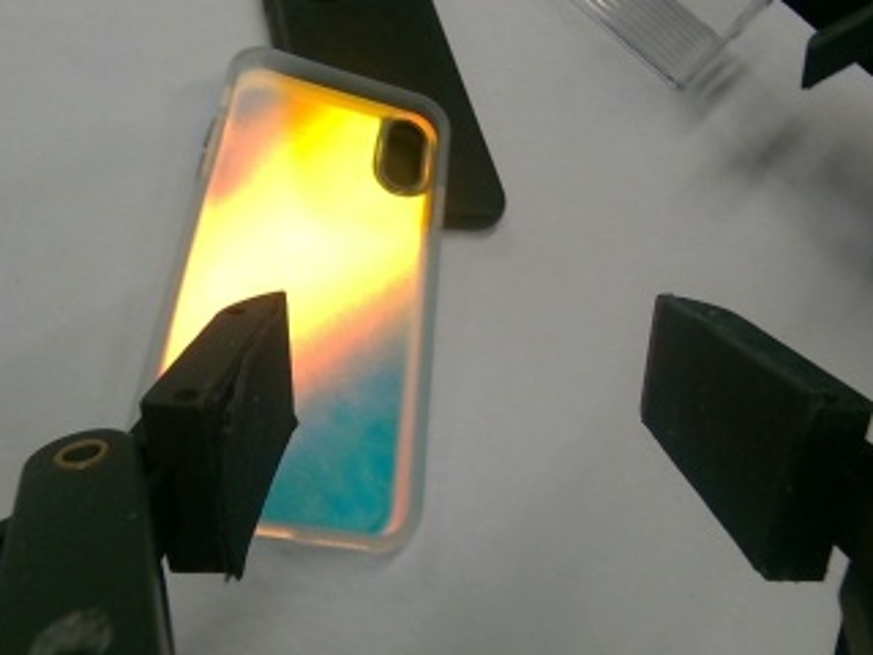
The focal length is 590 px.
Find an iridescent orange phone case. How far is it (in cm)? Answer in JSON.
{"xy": [323, 170], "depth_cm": 19.9}
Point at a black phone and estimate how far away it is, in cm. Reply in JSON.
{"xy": [375, 36], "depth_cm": 23.6}
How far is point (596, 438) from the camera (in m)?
0.197
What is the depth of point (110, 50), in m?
0.197
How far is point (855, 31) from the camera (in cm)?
27.9
